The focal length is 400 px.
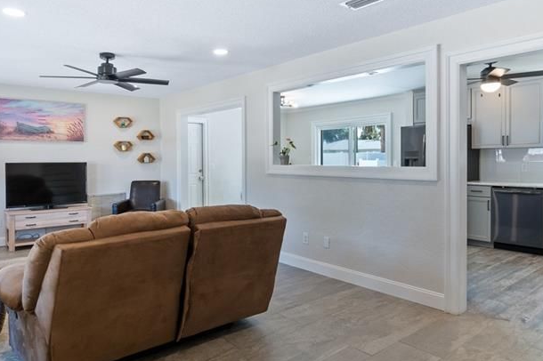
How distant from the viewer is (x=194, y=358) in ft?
8.64

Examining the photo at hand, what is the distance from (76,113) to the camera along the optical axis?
6427mm

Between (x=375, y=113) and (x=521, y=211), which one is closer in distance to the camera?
(x=521, y=211)

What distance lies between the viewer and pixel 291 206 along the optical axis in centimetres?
487

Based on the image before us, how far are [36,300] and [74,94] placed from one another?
5.08 metres

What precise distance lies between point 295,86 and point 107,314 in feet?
10.8

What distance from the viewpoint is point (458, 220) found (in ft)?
11.1

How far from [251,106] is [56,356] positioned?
3773 millimetres

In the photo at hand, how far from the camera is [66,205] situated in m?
6.18

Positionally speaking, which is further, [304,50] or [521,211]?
[521,211]

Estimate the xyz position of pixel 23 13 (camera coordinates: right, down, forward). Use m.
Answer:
(-1.92, -1.29, 2.99)

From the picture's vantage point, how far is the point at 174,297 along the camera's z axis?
8.39ft

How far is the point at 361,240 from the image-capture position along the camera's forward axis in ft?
13.5

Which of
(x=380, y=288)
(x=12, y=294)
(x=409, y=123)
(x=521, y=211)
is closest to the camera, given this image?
(x=12, y=294)

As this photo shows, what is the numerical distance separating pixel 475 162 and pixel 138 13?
5.29m

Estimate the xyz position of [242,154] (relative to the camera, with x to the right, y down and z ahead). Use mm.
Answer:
(-402, -361, 5408)

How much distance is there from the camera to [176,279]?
252 cm

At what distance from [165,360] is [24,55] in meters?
3.58

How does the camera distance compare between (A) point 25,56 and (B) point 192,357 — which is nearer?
(B) point 192,357

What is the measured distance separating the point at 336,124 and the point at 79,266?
6.95 meters

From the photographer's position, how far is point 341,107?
8275 mm

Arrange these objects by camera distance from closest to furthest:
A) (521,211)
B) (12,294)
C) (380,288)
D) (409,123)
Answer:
(12,294)
(380,288)
(521,211)
(409,123)

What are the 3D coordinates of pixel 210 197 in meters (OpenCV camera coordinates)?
(-1.23, 0.33, 7.98)
